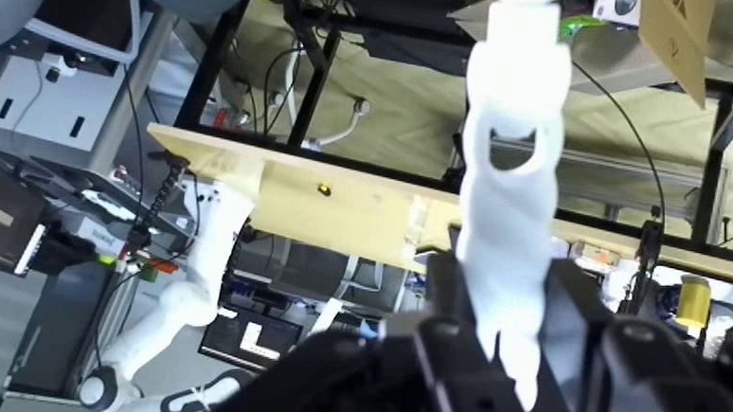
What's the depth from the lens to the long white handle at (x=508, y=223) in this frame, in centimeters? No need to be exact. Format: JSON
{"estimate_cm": 16}

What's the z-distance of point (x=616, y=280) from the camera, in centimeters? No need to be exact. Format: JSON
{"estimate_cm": 150}

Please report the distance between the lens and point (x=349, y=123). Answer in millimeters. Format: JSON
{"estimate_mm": 3101}

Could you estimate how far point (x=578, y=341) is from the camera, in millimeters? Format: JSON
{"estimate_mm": 138}

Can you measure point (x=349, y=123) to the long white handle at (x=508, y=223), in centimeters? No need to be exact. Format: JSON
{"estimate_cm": 296}

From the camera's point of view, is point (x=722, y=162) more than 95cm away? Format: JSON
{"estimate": true}

